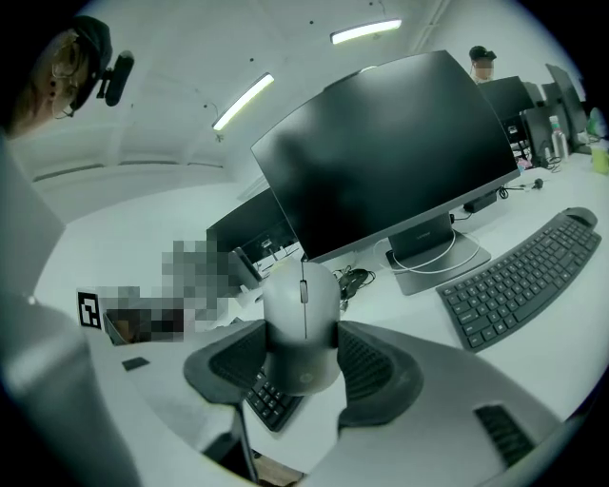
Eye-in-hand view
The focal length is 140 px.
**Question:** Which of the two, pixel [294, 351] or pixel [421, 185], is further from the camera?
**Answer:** pixel [421, 185]

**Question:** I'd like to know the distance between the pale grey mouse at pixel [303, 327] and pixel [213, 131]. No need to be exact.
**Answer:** approx. 3483 mm

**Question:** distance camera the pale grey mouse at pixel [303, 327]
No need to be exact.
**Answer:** approx. 91 mm

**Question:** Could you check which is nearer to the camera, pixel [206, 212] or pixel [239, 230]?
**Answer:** pixel [239, 230]

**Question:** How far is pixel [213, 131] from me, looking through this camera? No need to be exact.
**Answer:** approx. 2052 mm

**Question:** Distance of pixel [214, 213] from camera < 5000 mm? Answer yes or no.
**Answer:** yes

